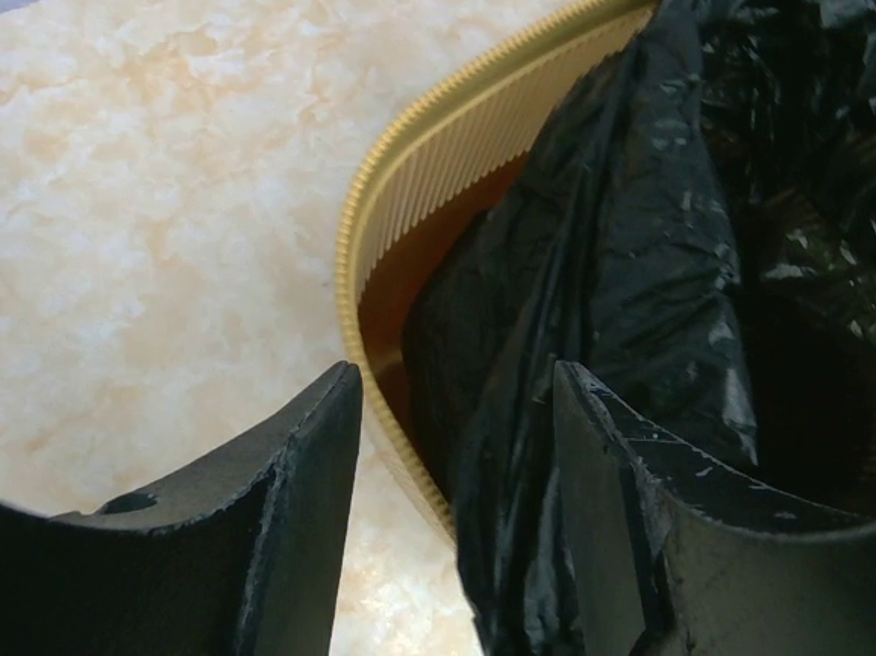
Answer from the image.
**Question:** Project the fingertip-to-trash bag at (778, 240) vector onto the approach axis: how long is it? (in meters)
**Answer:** Estimated 0.149 m.

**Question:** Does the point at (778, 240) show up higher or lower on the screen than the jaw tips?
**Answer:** The point at (778, 240) is higher in the image.

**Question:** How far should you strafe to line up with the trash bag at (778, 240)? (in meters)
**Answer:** Roughly 0.161 m right for the trash bag at (778, 240).

